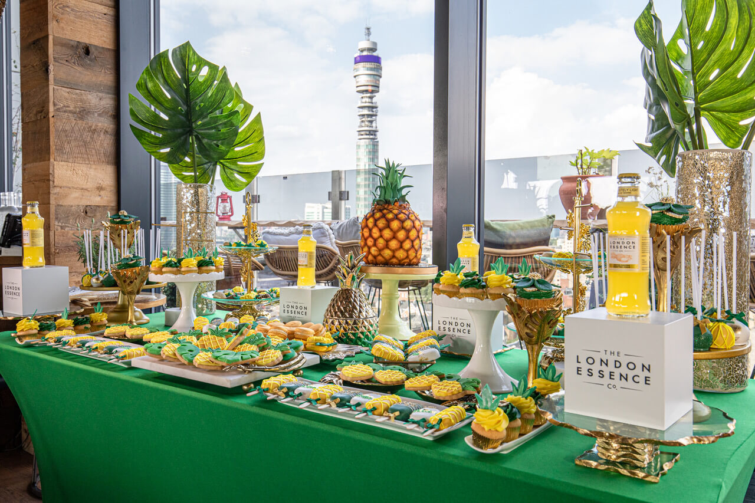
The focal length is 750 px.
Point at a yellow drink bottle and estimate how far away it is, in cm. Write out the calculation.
Location: (628, 252)
Edges: (628, 315), (630, 173)
Size in pixels = √((630 − 628)² + (315 − 173)²) = 142 px
True size ≈ 19.2 cm
Distance = focal length × true size / size in pixels = 750 × 19.2 / 142 = 101.4 cm
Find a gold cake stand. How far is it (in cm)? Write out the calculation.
Location: (636, 440)
Edges: (542, 414), (733, 433)
Size in pixels = √((733 − 542)² + (433 − 414)²) = 192 px
True size ≈ 24.5 cm
Distance = focal length × true size / size in pixels = 750 × 24.5 / 192 = 95.7 cm
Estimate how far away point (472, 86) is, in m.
2.40
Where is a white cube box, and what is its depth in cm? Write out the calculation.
Location: (629, 368)
Edges: (565, 355), (691, 378)
Size in pixels = √((691 − 565)² + (378 − 355)²) = 128 px
True size ≈ 16.3 cm
Distance = focal length × true size / size in pixels = 750 × 16.3 / 128 = 95.5 cm
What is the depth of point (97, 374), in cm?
151.0
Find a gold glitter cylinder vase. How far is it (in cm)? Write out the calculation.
Location: (196, 230)
Edges: (193, 183), (203, 315)
Size in pixels = √((203 − 193)² + (315 − 183)²) = 132 px
True size ≈ 41.1 cm
Distance = focal length × true size / size in pixels = 750 × 41.1 / 132 = 233.5 cm
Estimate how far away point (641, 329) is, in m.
0.94
